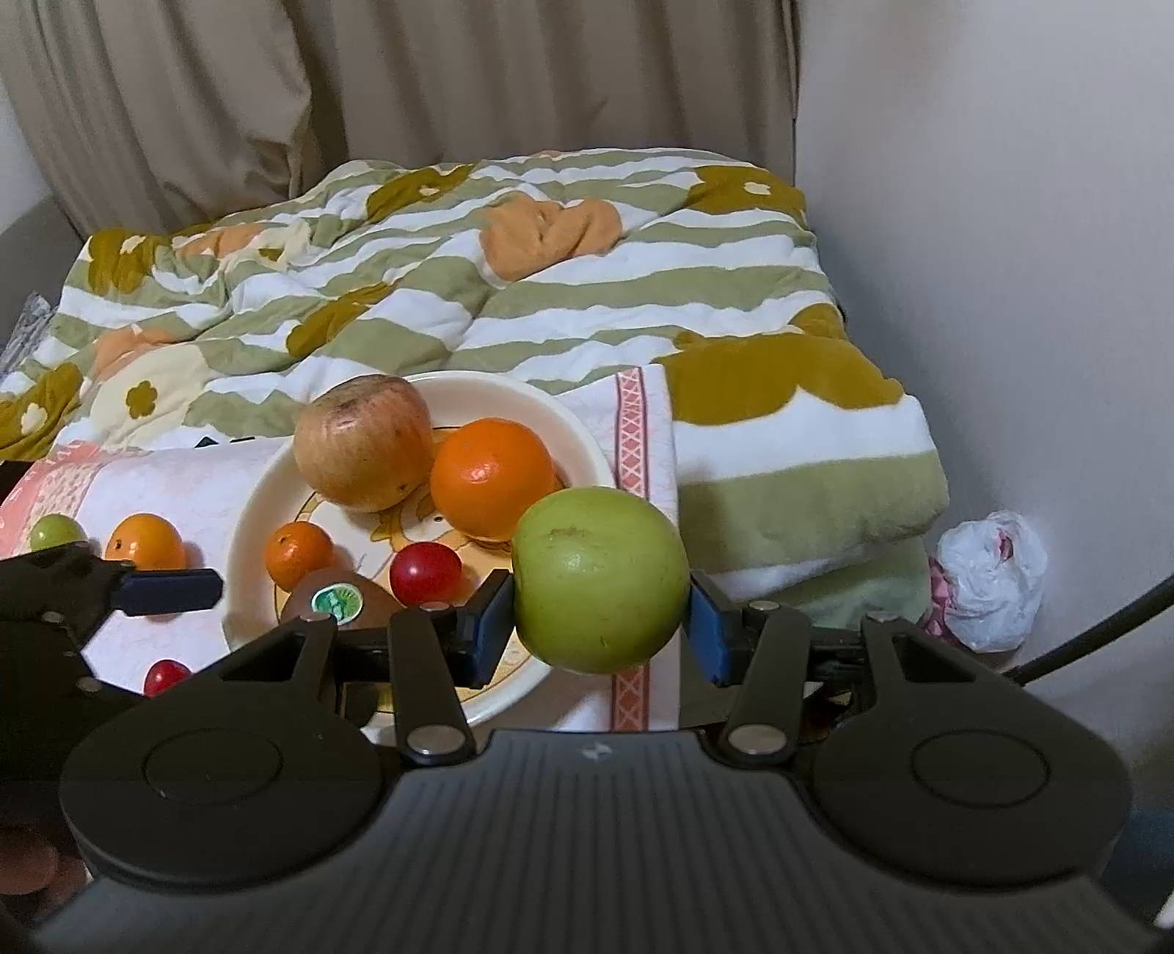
If the only one of the cherry tomato at (425, 571) and the green apple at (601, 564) left unmoved is the one nearest the lens, is the cherry tomato at (425, 571) left unmoved? no
Could the robot's hand less easily wrap fully around the green apple than around the white bag at (992, 561)? no
If the camera pans left, will the white bag at (992, 561) drift toward the middle of the frame? no
Suppose you set the white bag at (992, 561) and the green apple one over the other. Which one could fully conceal the other beneath it, the green apple or the white bag at (992, 561)? the white bag
If the green apple is ranked as less distant from the camera than the cherry tomato at (425, 571), is that ranking wrong or correct? correct
If a crop mistakenly cut the white bag at (992, 561) out of the photo, which half was kept, left or right? left
